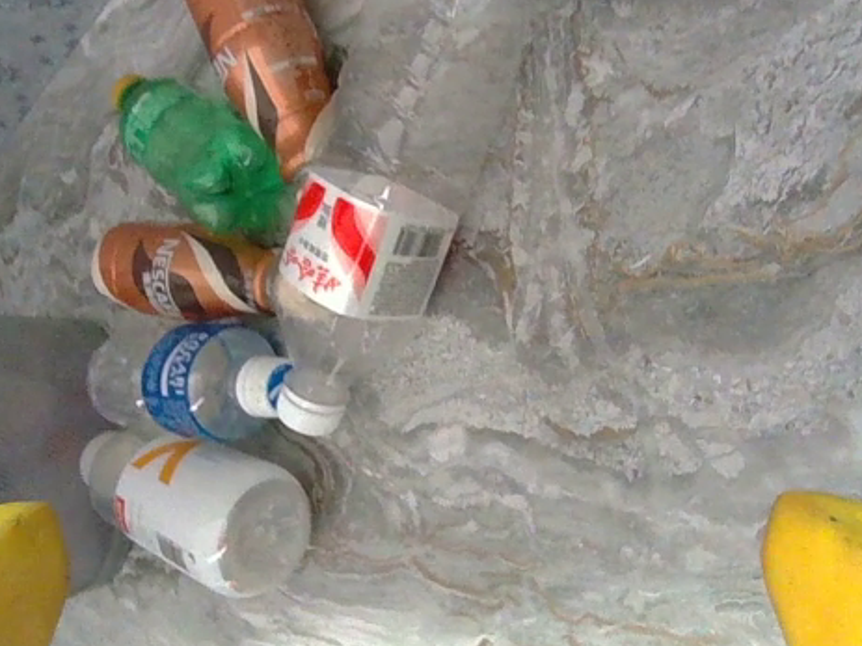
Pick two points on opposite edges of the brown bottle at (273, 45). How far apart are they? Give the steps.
Real size ≈ 5.6 cm
Endpoints: (216, 71), (315, 28)
Size in the image = √((315 - 216)² + (71 - 28)²) = 108 px
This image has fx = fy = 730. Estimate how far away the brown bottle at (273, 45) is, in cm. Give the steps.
Distance from the camera = focal length · real size / size in the image = 730 · 5.6 / 108 = 37.9 cm
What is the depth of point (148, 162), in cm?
41.7
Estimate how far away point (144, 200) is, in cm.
53.3
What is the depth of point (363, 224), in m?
0.295
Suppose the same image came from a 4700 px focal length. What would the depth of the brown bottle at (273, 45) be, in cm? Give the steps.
Distance from the camera = focal length · real size / size in the image = 4700 · 5.6 / 108 = 243.7 cm
